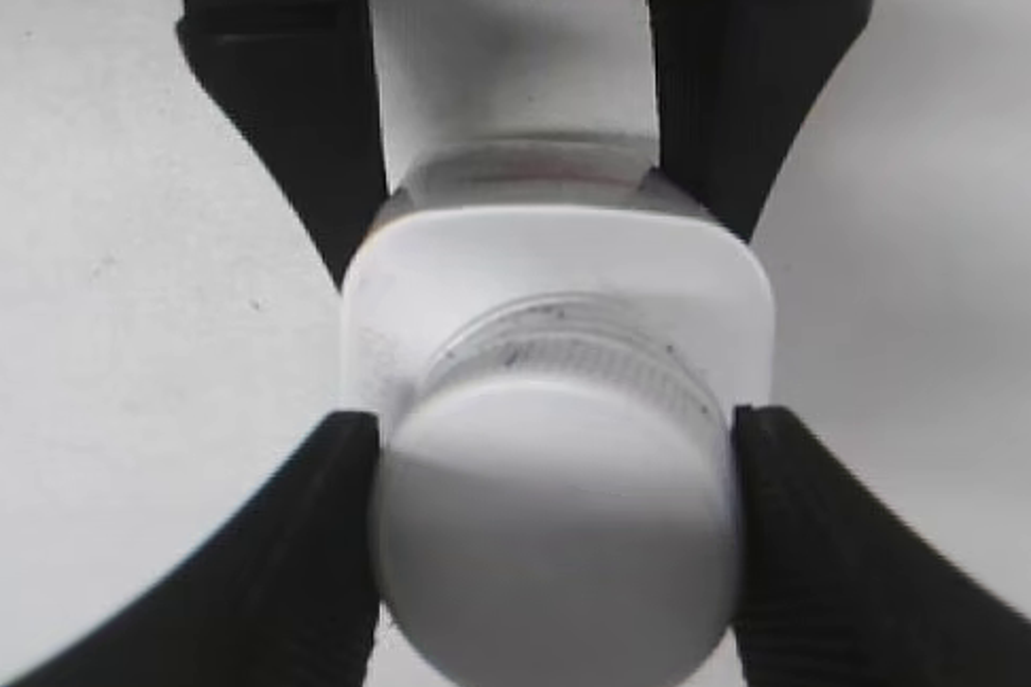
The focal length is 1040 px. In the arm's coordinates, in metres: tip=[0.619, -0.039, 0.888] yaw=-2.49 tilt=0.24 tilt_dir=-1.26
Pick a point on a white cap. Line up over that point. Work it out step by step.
White cap: pixel (554, 556)
Spot straight below the gripper: (559, 491)
Gap right in the picture ≈ -0.004 m
Gap up in the picture ≈ 0.005 m (as if seen from straight overhead; perspective puts the point's pixel below the landing spot)
Picture right, in the arm's axes = (cos(yaw), sin(yaw)) = (cos(-2.49), sin(-2.49)) = (-0.795, -0.606)
Picture up, in the arm's axes = (-sin(yaw), cos(yaw)) = (0.606, -0.795)
Move = gap right × picture right + gap up × picture up = -0.004 × (-0.795, -0.606) + 0.005 × (0.606, -0.795) = (0.006, -0.002) m
Target = tip + move = (0.619, -0.039) + (0.006, -0.002) = (0.625, -0.041) m
Distance to move = √(0.006² + (-0.002)²) = 0.006 m
Lined up before moving (within 0.02 m)? 0.006 < 0.02, so yes
